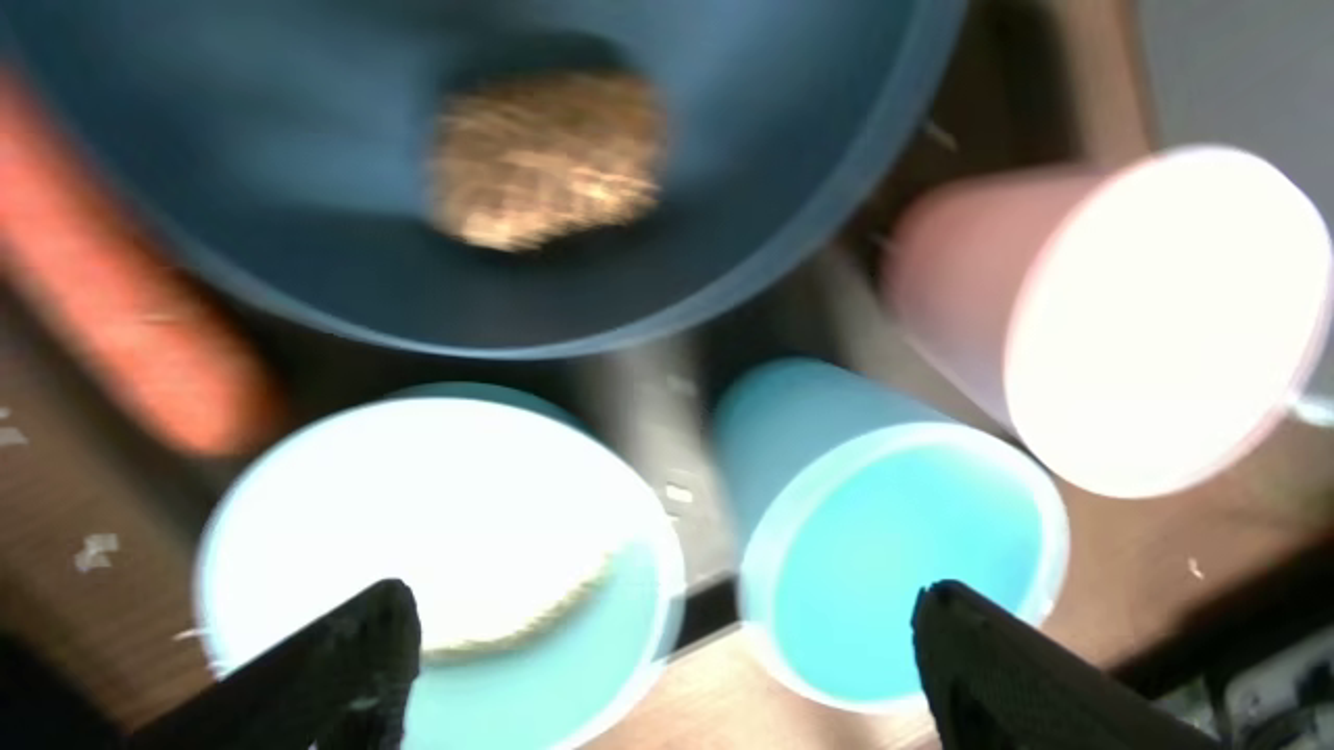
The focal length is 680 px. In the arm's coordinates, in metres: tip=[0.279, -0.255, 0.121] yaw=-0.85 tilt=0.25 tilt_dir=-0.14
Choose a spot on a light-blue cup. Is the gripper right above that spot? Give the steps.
Light-blue cup: at (891, 503)
Spot straight below the gripper: (593, 368)
Gap right in the picture ≈ 0.084 m
Gap up in the picture ≈ -0.034 m
Picture right, in the arm's axes = (cos(yaw), sin(yaw)) = (cos(-0.85), sin(-0.85)) = (0.660, -0.751)
Picture up, in the arm's axes = (-sin(yaw), cos(yaw)) = (0.751, 0.660)
Move = gap right × picture right + gap up × picture up = 0.084 × (0.660, -0.751) + (-0.034) × (0.751, 0.660) = (0.030, -0.086) m
Goal = tip + move = (0.279, -0.255) + (0.030, -0.086) = (0.309, -0.341) m
Length of the move = √(0.030² + (-0.086)²) = 0.091 m
Lined up (within 0.02 m)? 0.091 ≥ 0.02, so no
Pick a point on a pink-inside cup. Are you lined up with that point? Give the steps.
Pink-inside cup: at (1109, 294)
Spot straight below the gripper: (593, 368)
Gap right in the picture ≈ 0.104 m
Gap up in the picture ≈ 0.035 m
Picture right, in the arm's axes = (cos(yaw), sin(yaw)) = (cos(-0.85), sin(-0.85)) = (0.660, -0.751)
Picture up, in the arm's axes = (-sin(yaw), cos(yaw)) = (0.751, 0.660)
Move = gap right × picture right + gap up × picture up = 0.104 × (0.660, -0.751) + 0.035 × (0.751, 0.660) = (0.095, -0.055) m
Goal = tip + move = (0.279, -0.255) + (0.095, -0.055) = (0.374, -0.310) m
Length of the move = √(0.095² + (-0.055)²) = 0.110 m
Lined up (within 0.02 m)? 0.110 ≥ 0.02, so no
